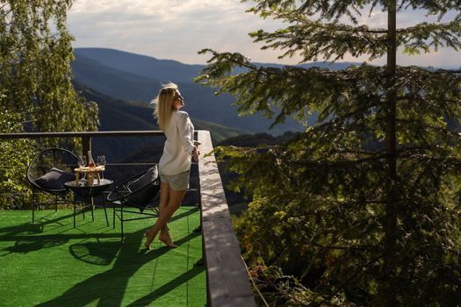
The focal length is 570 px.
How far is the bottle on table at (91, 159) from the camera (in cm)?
595.7
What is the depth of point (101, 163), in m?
5.859
